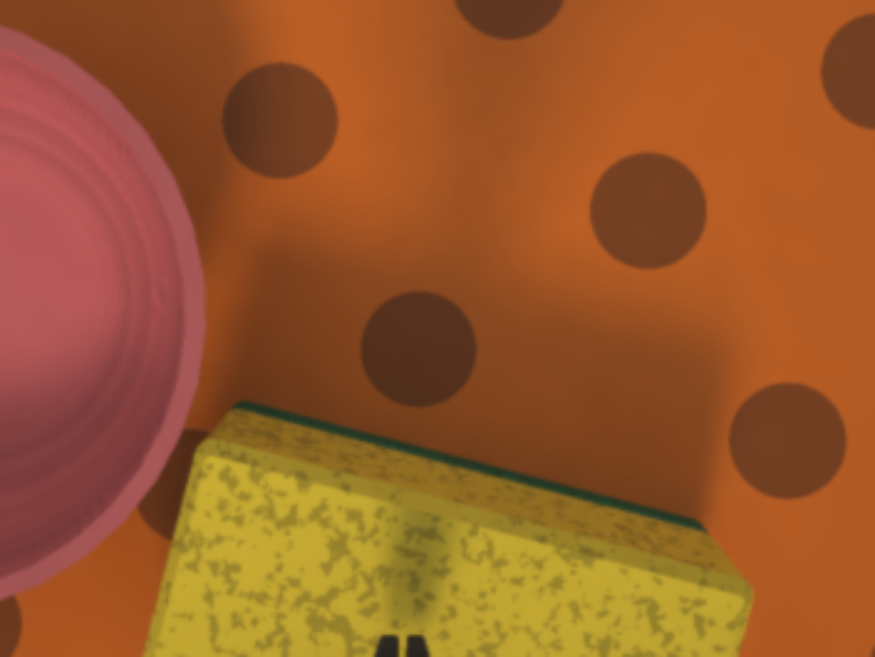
Own-frame vertical gripper shift toward the sponge at 449,559 = up
Image-frame vertical shift to point the jaws at the surface at 541,241 = up
side offset from the jaws to the sponge at 449,559 = 7 millimetres to the right
tool tip to the surface at 541,241 along axis = 35 millimetres
